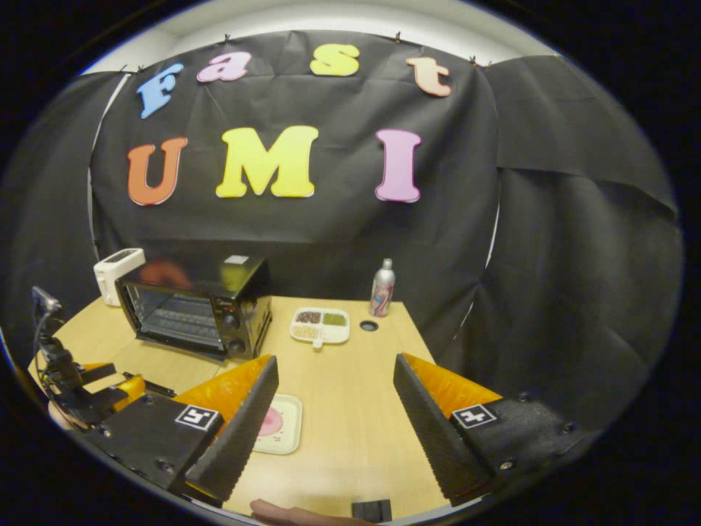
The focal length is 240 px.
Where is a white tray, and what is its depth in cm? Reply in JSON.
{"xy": [328, 333], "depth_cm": 60.5}
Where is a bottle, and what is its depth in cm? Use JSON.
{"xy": [384, 280], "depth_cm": 66.2}
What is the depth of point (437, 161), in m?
0.735
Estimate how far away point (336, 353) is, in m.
0.538
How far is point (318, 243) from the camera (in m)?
0.825
